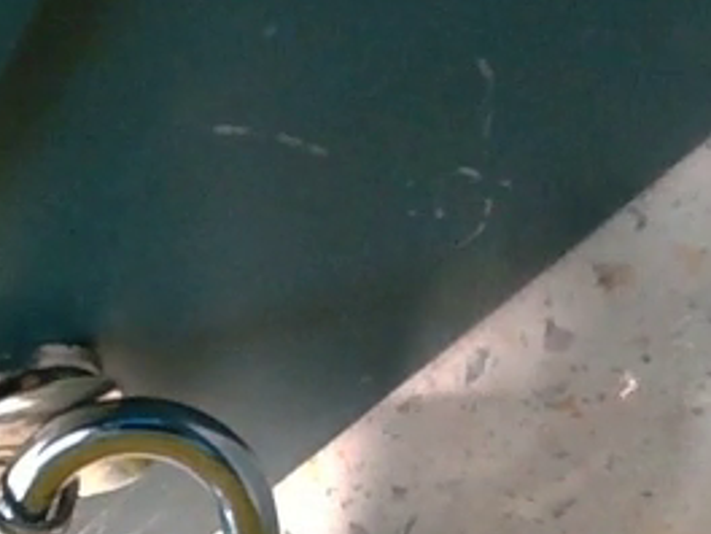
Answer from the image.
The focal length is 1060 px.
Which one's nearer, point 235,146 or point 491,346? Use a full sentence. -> Checking point 235,146 against point 491,346, the one with less depth is point 235,146.
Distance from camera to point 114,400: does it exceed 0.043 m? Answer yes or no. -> yes
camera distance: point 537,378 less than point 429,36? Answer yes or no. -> no
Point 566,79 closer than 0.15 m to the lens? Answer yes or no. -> yes
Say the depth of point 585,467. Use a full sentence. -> Point 585,467 appears at a camera distance of 0.091 m.
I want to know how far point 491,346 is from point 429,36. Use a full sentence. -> The straight-line distance between point 491,346 and point 429,36 is 0.043 m.
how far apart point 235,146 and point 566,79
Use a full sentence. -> distance from point 235,146 to point 566,79 is roughly 0.022 m
